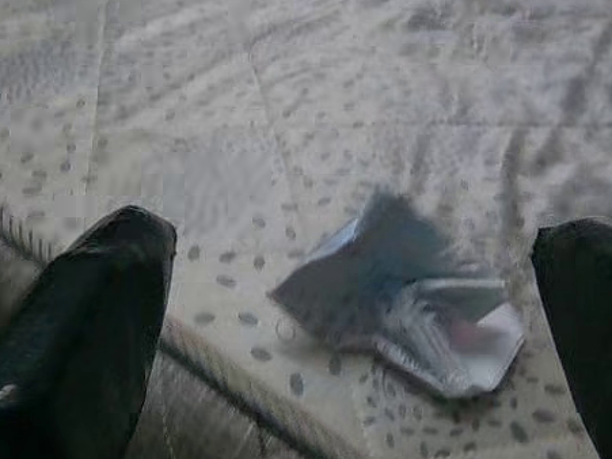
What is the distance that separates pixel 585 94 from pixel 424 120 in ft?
0.478

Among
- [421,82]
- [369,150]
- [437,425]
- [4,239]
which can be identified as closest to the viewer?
[437,425]

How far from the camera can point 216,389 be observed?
201 millimetres

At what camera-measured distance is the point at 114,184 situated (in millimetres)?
271

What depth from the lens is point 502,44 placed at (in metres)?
0.449

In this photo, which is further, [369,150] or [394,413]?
[369,150]

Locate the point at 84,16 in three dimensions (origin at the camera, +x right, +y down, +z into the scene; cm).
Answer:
(-16.4, -15.7, 40.5)

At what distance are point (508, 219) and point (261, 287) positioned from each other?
0.448 ft

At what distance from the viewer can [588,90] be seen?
404 millimetres

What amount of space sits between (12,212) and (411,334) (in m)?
0.184

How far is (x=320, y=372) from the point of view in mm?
206

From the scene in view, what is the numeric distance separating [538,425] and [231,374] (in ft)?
0.369

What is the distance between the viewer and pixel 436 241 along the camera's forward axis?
19.1 centimetres

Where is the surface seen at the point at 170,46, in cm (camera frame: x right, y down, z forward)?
(-9.5, -12.8, 38.4)

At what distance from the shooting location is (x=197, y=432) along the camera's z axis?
0.198 metres

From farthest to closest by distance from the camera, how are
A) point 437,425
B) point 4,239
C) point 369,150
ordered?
1. point 369,150
2. point 4,239
3. point 437,425

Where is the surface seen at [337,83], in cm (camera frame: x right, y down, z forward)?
(2.1, -9.7, 36.7)

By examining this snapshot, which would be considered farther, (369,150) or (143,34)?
(143,34)

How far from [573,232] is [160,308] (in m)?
0.071

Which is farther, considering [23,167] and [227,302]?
[23,167]

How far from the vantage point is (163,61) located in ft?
1.201

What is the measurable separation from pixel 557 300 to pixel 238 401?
132mm

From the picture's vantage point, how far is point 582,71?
1.407ft
